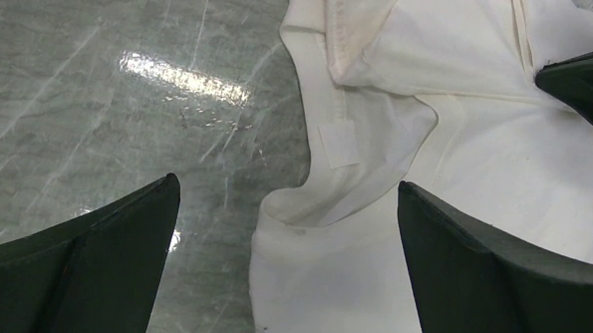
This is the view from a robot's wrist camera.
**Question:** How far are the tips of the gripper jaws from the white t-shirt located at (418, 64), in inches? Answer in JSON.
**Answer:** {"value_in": 5.7}

